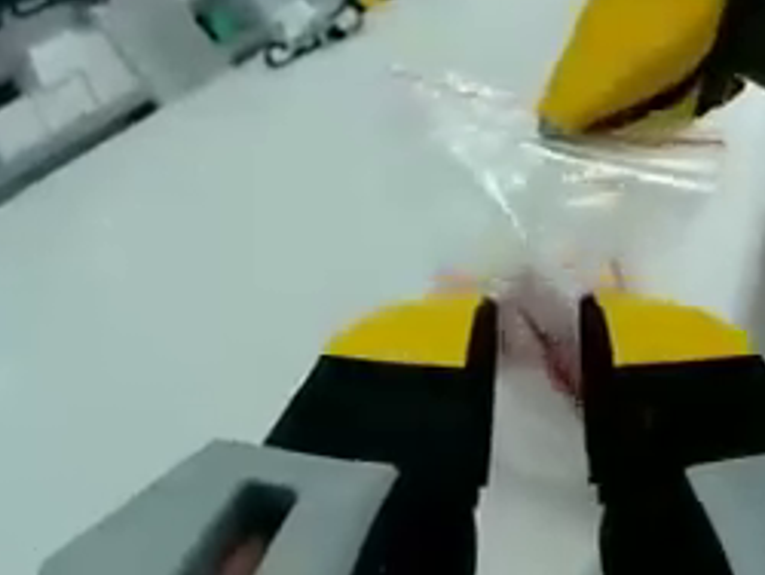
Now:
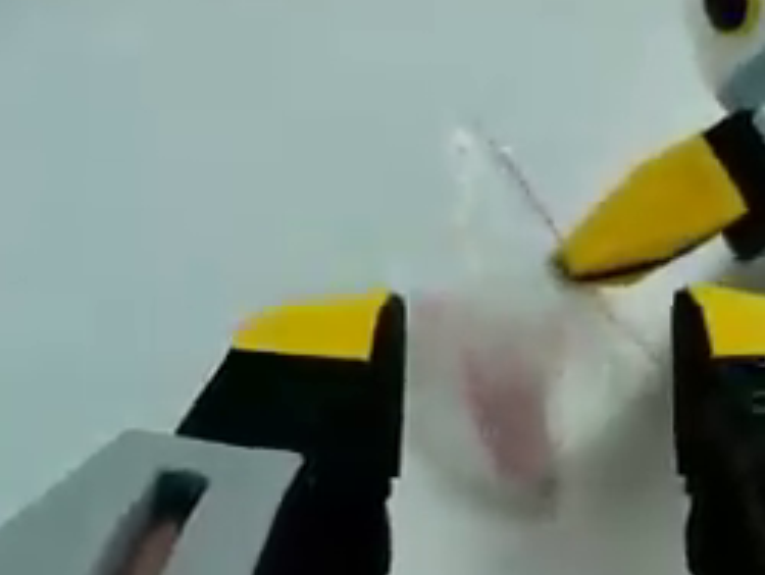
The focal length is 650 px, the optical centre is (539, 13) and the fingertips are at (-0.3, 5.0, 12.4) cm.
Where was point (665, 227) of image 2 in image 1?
[654, 36]
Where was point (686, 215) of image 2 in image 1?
[670, 14]
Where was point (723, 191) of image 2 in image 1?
out of view
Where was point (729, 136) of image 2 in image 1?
out of view
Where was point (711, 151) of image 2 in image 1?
out of view
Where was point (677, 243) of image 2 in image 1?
[684, 56]
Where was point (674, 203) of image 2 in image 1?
[648, 6]
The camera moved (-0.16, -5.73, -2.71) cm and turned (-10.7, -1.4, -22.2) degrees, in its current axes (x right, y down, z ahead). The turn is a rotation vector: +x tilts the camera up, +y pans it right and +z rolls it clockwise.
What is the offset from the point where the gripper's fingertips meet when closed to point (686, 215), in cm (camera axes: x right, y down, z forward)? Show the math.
Same point in image 1: (670, 14)
Lens distortion: small
With the camera's turn undone = (670, 14) rotated by (10.7, 1.4, 22.2) degrees = (701, -52)
Shift in y = -52 - 215 = -267 px
Pixels from centre = -52 - 13 = -65 px
Depth = (focal length · move down - pixels from centre · move ahead) / shift = (650 · (-5.73) - (-65) · (-2.71)) / (-267) = (-3724.5 - 176.15) / (-267) = -3900.65 / (-267) = 14.6 cm
Right of the camera ≈ 3.5 cm
Down from the camera ≈ 4.8 cm
From the fingertips = (right, down, depth) - fingertips = (3.5, 4.8, 14.6) - (-0.3, 5.0, 12.4) = (3.8, -0.2, 2.2) cm
Between the fingers? no
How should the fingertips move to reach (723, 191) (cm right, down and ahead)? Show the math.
Same point in image 1: out of view, so can't triangulate
Depth by eye ≈ 14.0 cm
Right of the camera ≈ 4.2 cm
Down from the camera ≈ 4.0 cm
From the fingertips = (right, down, depth) - fingertips = (4.2, 4.0, 14.0) - (-0.3, 5.0, 12.4) = (4.5, -1.0, 1.6) cm
Between the fingers? no
